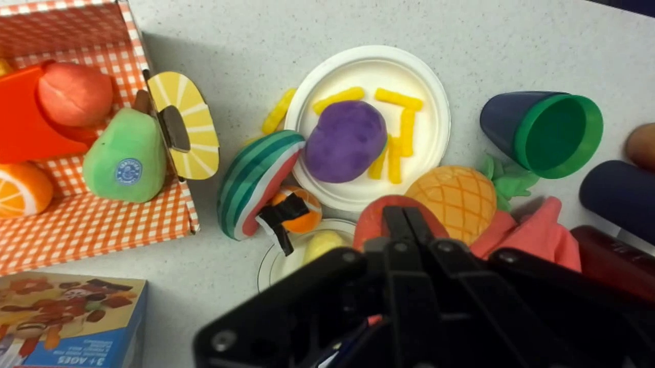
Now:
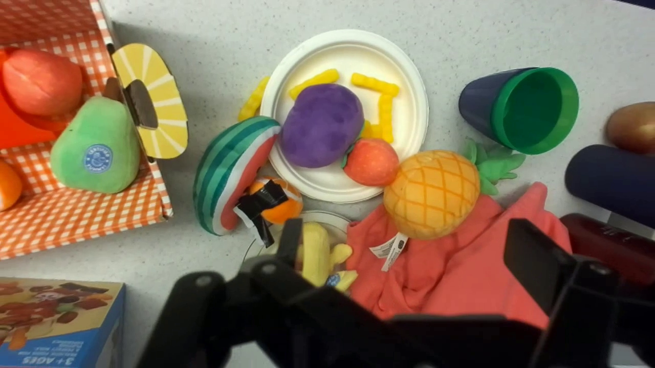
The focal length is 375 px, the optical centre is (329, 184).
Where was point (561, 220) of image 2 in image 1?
[571, 232]
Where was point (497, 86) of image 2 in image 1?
[521, 109]
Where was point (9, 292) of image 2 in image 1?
[41, 288]
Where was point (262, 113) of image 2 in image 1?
[286, 127]
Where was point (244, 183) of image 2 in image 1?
[267, 196]
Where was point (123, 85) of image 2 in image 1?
[156, 109]
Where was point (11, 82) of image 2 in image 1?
[46, 96]
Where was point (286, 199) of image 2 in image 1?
[307, 212]
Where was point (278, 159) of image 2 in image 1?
[301, 171]
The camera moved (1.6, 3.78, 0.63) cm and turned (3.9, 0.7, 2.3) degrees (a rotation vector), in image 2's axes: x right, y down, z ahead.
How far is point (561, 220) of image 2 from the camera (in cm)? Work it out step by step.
In image 1: (571, 232)
Lens distortion: small
Without the rotation = (571, 232) rotated by (-3.9, -0.7, -2.3) degrees = (569, 248)
Parallax in y = 248 - 220 = 28 px
Pixels from centre = 248 - 184 = 64 px
Depth = (focal length * move down - pixels from centre * move ahead) / parallax = (375 * 3.78 - 64 * 0.63) / 28 = (1417.5 - 40.32) / 28 = 1377.18 / 28 = 49.2 cm
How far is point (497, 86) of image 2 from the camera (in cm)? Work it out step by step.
In image 1: (521, 109)
Lens distortion: small
Without the rotation = (521, 109) rotated by (-3.9, -0.7, -2.3) degrees = (510, 128)
Parallax in y = 128 - 86 = 42 px
Pixels from centre = 128 - 184 = -56 px
Depth = (focal length * move down - pixels from centre * move ahead) / parallax = (375 * 3.78 - (-56) * 0.63) / 42 = (1417.5 - (-35.28)) / 42 = 1452.78 / 42 = 34.6 cm
